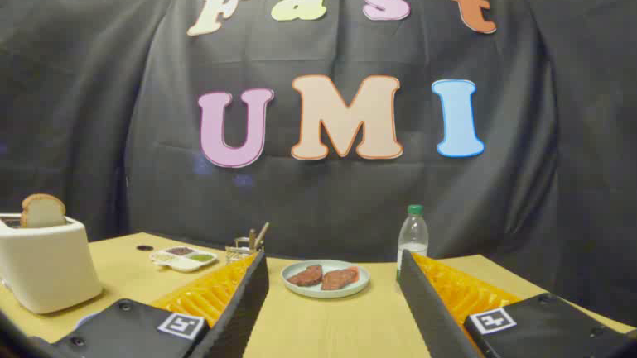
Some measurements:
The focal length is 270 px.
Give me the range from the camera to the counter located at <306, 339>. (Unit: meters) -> 0.372 m, roughly.
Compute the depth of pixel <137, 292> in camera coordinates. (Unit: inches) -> 18.1 in.
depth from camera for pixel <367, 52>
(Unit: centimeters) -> 88.1 cm.
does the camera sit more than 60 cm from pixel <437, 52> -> yes
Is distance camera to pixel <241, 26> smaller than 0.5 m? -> no
